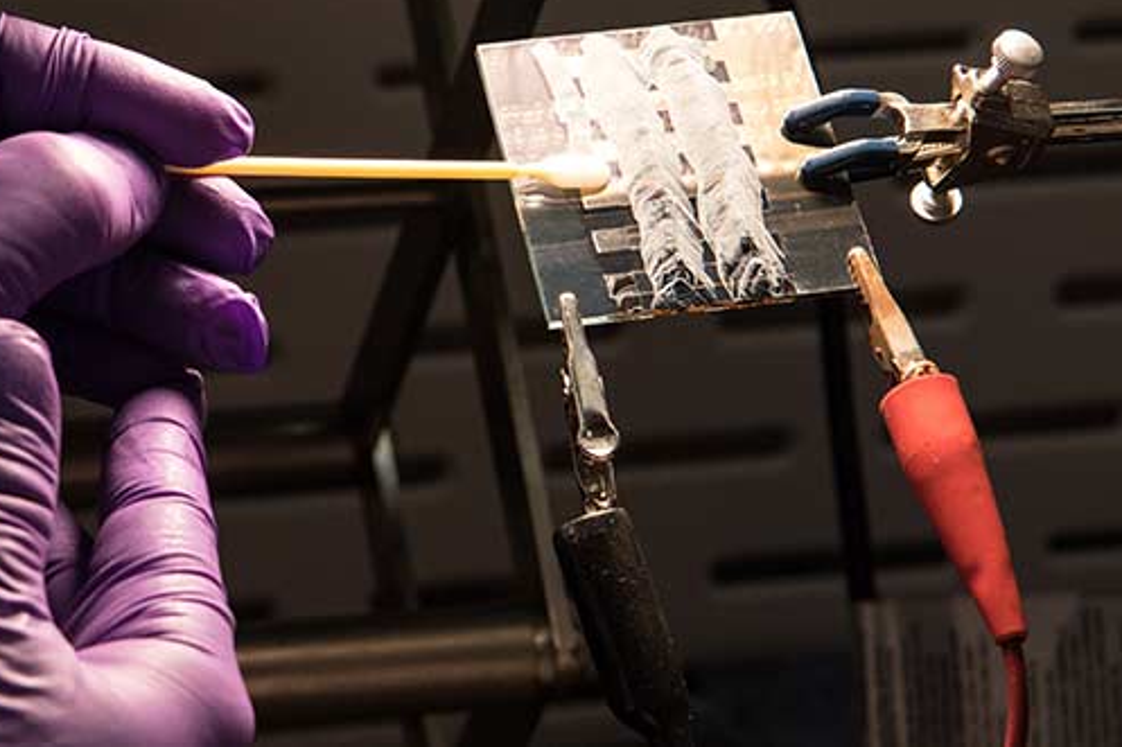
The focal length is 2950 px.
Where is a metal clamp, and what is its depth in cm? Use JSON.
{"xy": [935, 129], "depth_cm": 54.3}
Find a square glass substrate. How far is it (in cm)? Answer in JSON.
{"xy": [662, 159], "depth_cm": 54.3}
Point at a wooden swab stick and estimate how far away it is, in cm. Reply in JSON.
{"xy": [238, 168], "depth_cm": 54.8}
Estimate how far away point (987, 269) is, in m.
0.805
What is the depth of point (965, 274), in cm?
80.5
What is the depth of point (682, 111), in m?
0.549
